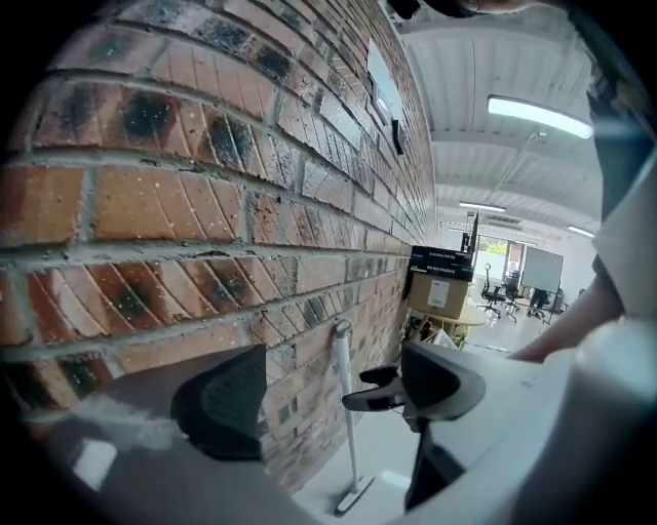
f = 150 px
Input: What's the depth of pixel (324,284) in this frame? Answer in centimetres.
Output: It's roughly 23 cm from the lens.
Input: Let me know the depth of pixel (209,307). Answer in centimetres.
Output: It's about 11 cm away.
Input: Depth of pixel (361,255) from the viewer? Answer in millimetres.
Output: Around 319 mm.
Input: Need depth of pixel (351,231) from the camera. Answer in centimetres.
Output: 27 cm from the camera.
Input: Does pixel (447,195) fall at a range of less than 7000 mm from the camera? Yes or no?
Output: yes
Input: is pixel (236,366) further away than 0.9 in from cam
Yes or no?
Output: yes
